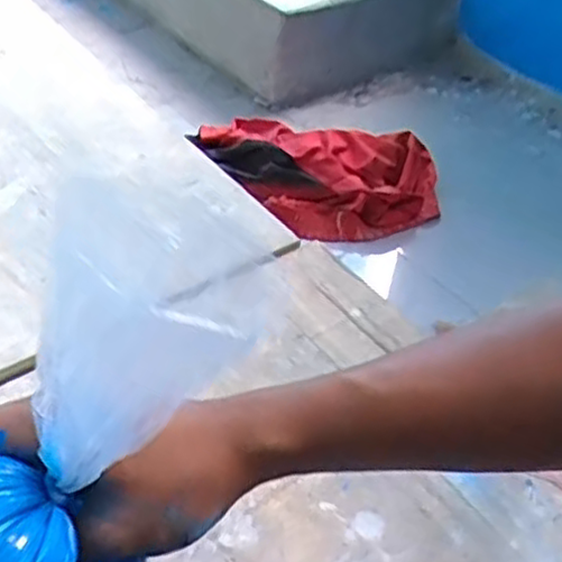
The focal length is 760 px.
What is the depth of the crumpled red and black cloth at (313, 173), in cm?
115.2
